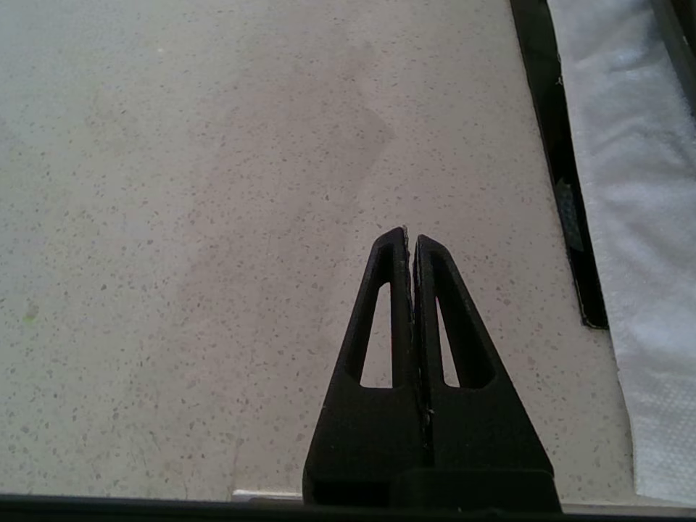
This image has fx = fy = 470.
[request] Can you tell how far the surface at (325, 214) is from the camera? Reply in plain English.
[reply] The camera is 372 millimetres from the surface at (325, 214).
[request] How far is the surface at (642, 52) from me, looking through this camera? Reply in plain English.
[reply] Looks like 428 millimetres.
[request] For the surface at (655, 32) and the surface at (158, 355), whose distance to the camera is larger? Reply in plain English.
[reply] The surface at (655, 32), it's more distant.
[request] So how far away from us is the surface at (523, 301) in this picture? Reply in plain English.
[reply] Around 322 millimetres.
